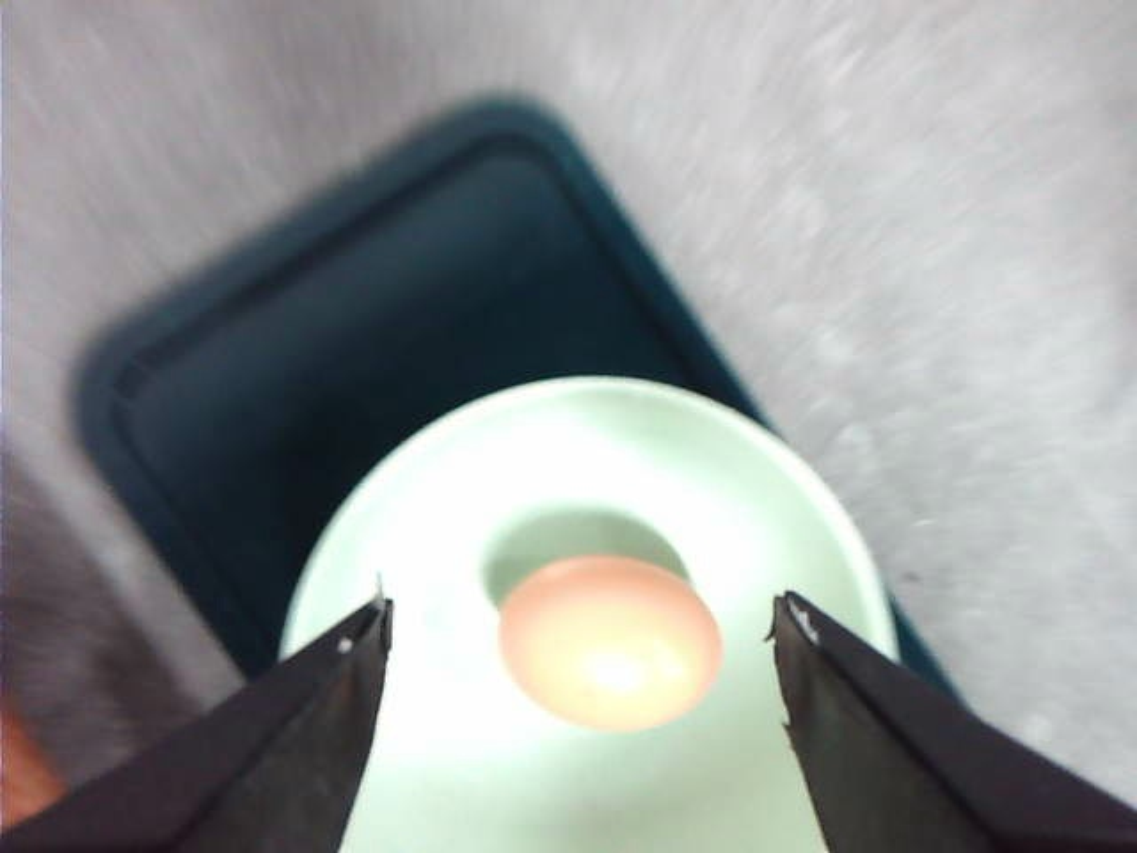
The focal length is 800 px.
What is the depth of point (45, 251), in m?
0.233
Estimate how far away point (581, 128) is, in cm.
25.0
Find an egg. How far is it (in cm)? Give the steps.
Location: (610, 640)
Edges: (500, 642), (720, 642)
Span in pixels = 720 − 500 = 220 px
True span ≈ 6.1 cm
Depth = focal length × true span / span in pixels = 800 × 6.1 / 220 = 22.2 cm
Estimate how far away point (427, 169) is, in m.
0.238
